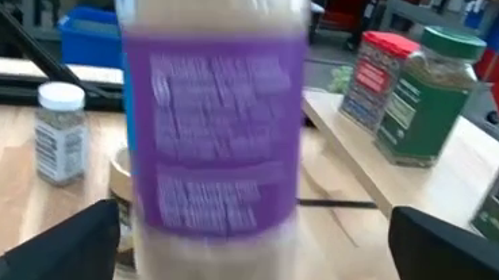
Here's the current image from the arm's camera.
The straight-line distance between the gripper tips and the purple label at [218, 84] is 0.04m.
